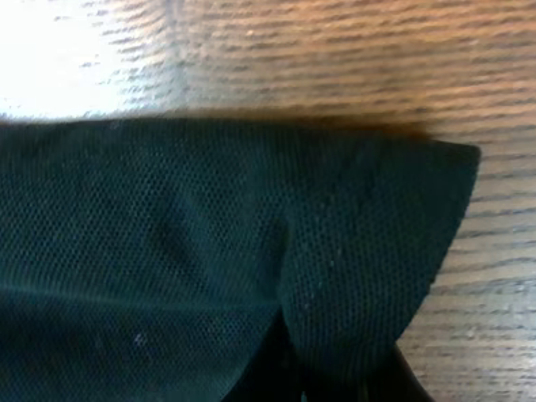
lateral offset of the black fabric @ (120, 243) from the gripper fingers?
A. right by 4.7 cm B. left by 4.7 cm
B. left by 4.7 cm
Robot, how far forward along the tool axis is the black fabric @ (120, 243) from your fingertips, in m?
0.007 m
